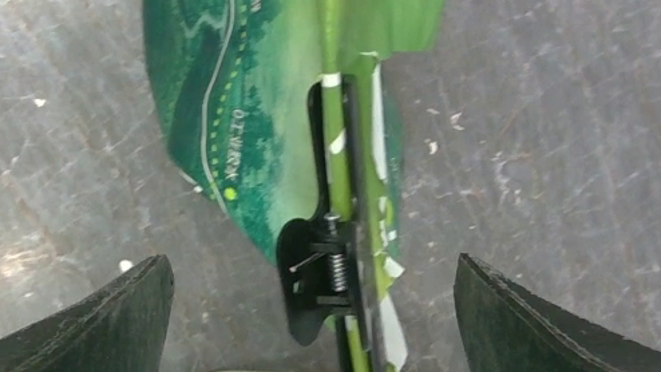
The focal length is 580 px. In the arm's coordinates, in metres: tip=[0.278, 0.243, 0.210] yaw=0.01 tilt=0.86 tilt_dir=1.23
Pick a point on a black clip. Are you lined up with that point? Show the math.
Black clip: at (333, 268)
Spot straight below the gripper: (305, 266)
Error right in the image: about 0.007 m
Error up in the image: about 0.000 m
Image right, in the arm's axes = (cos(yaw), sin(yaw)) = (cos(0.01), sin(0.01)) = (1.000, 0.010)
Image up, in the arm's axes = (-sin(yaw), cos(yaw)) = (-0.010, 1.000)
Move = error right * image right + error up * image up = 0.007 * (1.000, 0.010) + 0.000 * (-0.010, 1.000) = (0.007, 0.000) m
New position = tip + move = (0.278, 0.243) + (0.007, 0.000) = (0.285, 0.243) m
Length of the move = sqrt(0.007^2 + 0.000^2) = 0.007 m
Lined up (within 0.02 m)? 0.007 < 0.02, so yes
